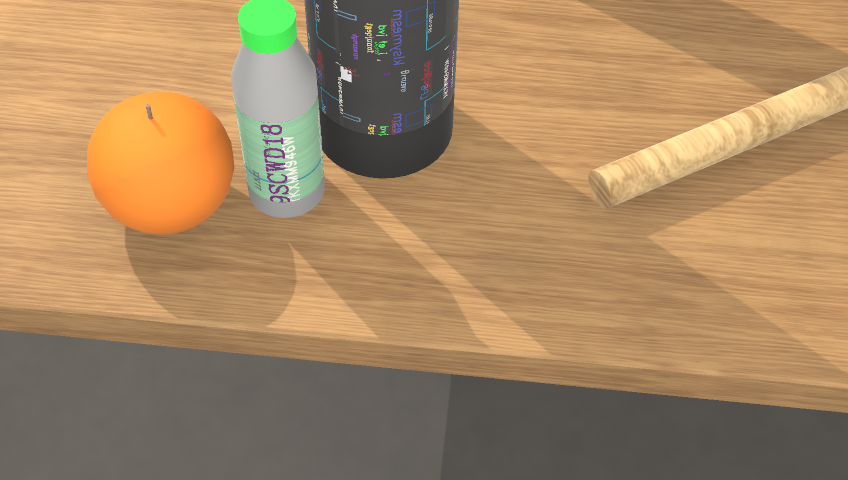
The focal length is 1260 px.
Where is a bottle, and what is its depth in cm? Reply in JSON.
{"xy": [277, 111], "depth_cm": 68.3}
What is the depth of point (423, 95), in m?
0.728
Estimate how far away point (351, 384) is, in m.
1.487
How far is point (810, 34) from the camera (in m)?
0.859
